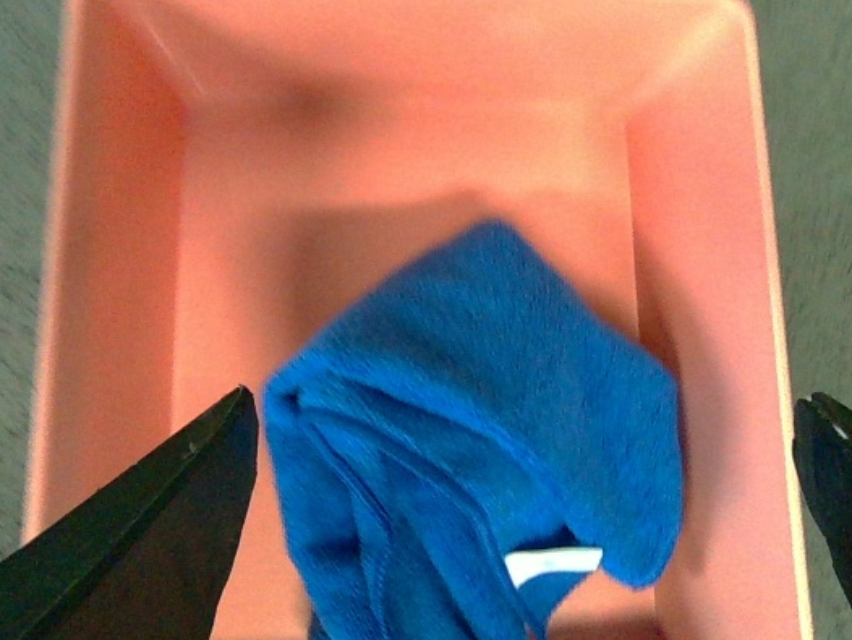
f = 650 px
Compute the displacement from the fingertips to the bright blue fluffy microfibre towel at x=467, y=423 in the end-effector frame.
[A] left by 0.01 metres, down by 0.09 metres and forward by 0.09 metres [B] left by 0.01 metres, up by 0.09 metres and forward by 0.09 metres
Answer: A
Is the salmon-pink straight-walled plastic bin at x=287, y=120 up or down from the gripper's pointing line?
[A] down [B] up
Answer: A
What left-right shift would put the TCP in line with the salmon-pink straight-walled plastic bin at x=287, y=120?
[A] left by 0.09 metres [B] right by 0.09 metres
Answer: A
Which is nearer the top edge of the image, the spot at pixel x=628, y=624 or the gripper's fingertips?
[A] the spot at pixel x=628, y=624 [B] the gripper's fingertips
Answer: B
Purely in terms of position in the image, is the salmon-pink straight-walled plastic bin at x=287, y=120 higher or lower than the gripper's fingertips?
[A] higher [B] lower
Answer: A
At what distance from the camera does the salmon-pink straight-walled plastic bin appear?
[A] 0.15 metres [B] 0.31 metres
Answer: B
